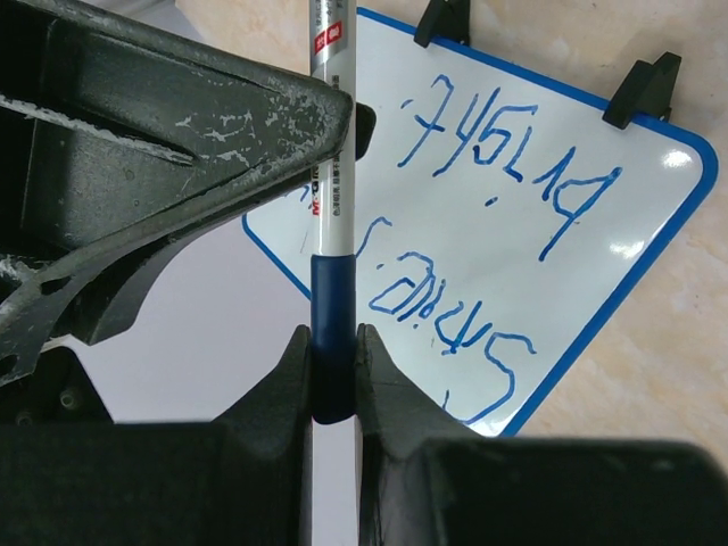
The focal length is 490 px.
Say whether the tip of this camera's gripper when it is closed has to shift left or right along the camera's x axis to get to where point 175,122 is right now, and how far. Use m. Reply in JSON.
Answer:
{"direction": "left", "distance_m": 0.034}

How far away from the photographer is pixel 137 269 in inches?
5.67

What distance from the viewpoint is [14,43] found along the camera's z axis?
10.1 centimetres

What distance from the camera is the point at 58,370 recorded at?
7.10 inches

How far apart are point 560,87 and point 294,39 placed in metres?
0.366

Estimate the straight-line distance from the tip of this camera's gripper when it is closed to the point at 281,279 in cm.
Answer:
57.9

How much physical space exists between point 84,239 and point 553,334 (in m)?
0.235

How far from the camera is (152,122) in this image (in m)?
0.107

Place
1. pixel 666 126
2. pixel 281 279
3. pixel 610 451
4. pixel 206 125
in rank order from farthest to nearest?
pixel 281 279 > pixel 666 126 > pixel 206 125 > pixel 610 451

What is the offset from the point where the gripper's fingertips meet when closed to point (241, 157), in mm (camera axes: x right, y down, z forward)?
(-19, -44, -44)

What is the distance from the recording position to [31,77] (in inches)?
4.22

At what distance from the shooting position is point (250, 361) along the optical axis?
2.216 ft

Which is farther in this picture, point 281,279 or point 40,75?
point 281,279

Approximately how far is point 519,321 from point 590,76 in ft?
0.498

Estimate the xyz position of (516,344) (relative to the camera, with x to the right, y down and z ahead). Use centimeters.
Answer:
(8.7, 4.0, 28.4)

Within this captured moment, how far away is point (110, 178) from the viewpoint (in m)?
0.112

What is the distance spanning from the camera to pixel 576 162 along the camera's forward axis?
0.909 feet

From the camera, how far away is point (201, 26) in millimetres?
770

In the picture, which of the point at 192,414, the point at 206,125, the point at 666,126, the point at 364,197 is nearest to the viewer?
the point at 206,125

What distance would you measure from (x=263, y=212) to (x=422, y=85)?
6.89 inches

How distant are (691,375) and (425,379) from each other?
212 mm

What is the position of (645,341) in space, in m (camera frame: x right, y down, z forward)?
(0.219, 0.054, 0.393)

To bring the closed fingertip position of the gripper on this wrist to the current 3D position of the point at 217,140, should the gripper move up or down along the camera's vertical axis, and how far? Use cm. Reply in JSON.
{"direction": "up", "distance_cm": 4.8}

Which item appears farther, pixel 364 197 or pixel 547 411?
pixel 547 411

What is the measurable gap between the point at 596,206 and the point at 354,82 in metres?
0.202

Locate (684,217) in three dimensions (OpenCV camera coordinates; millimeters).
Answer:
(154, -27, 243)

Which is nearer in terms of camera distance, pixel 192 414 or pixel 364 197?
pixel 364 197
